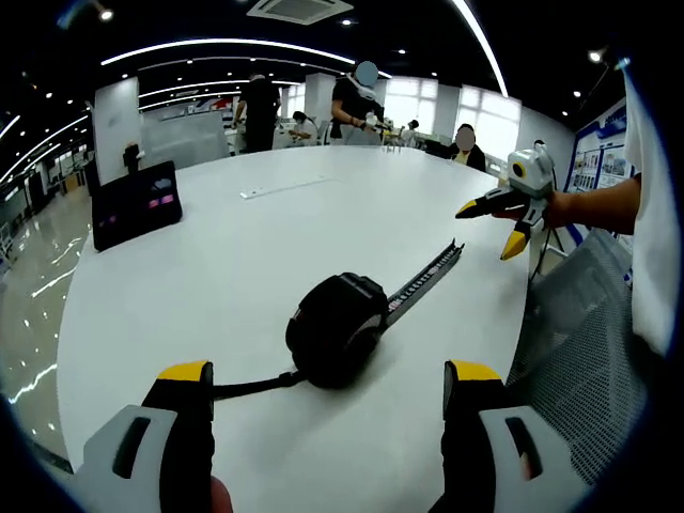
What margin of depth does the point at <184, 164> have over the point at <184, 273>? The gap is 57 centimetres.
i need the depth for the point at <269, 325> Estimated at 22 centimetres.
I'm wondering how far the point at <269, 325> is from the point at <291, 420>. Straight line: 10 centimetres.
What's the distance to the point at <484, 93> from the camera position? The point at <484, 93> sits about 338 centimetres away.
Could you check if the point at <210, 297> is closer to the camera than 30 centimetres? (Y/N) Y
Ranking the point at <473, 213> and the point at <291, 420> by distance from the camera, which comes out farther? Farther: the point at <473, 213>
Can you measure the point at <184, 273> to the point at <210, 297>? 7 centimetres
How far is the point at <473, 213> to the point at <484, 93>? About 595 centimetres.
